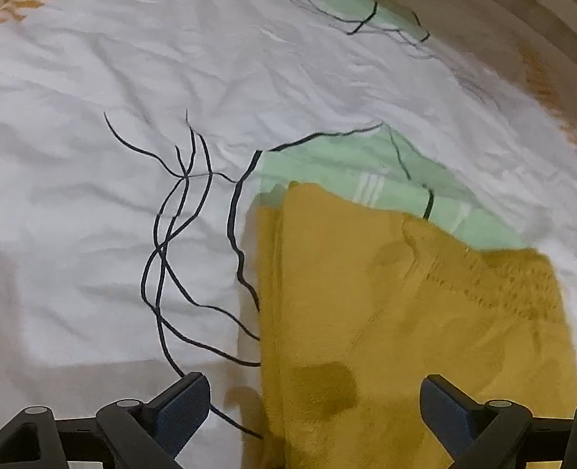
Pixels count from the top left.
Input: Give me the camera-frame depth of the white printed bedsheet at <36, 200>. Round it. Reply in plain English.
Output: That's 20 cm.
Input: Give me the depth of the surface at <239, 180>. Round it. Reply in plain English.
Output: That's 27 cm.
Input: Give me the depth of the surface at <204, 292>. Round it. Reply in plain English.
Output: That's 21 cm.
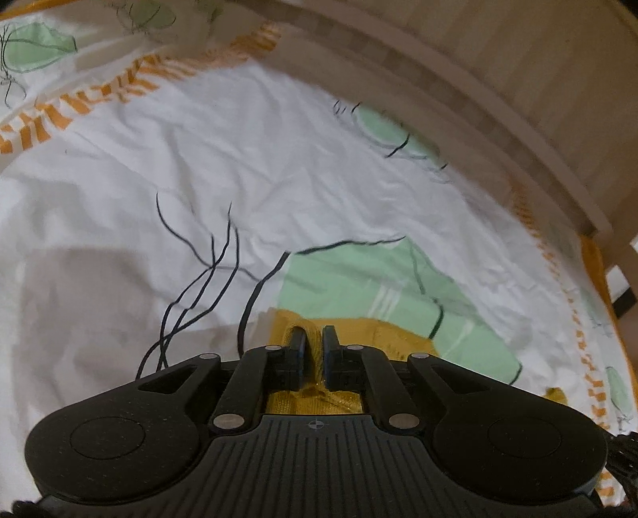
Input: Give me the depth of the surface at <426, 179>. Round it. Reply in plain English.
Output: That's 44 cm.
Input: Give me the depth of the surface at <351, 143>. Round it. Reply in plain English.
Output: That's 42 cm.
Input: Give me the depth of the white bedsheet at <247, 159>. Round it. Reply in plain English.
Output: That's 28 cm.
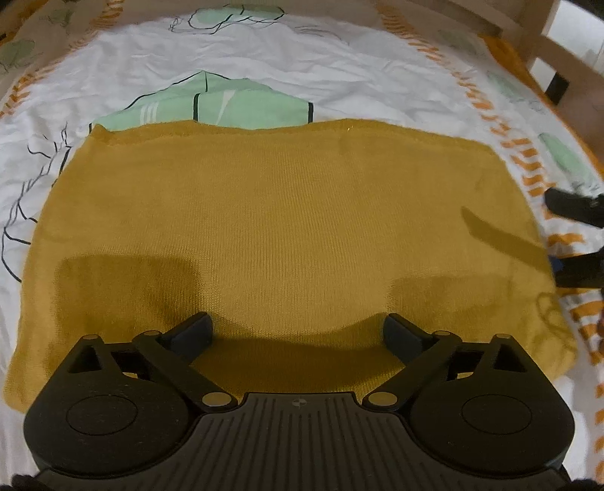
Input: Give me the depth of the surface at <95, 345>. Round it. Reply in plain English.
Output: That's 8 cm.
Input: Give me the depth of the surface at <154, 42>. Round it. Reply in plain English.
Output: That's 35 cm.
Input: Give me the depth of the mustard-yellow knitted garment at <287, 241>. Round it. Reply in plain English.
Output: That's 16 cm.
